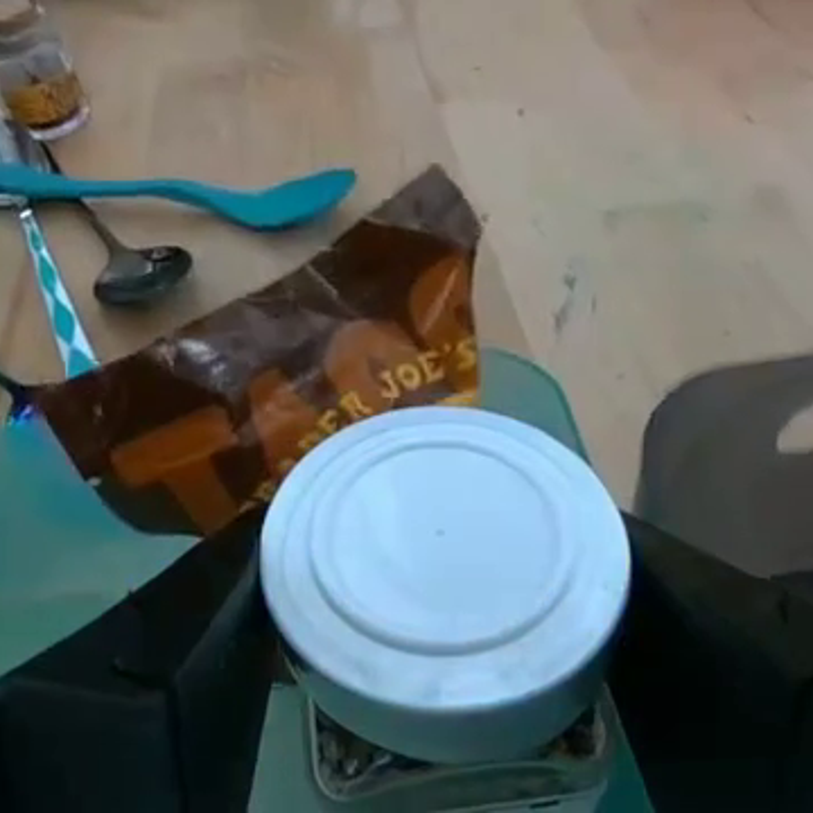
Query: Which way, rightward or leftward in the camera's view, must the brown snack pouch at column 186, row 425 be slid to knock into the white lid at column 448, row 552?
Result: rightward
Query: With x increasing rightward, is the step dx from the brown snack pouch at column 186, row 425 to the image centre positive?
Result: yes
Query: Sliding a ruler held flat across the picture from its top edge downward, which of the white lid at column 448, row 552 or the brown snack pouch at column 186, row 425 does the ruler reach first?
Result: the brown snack pouch
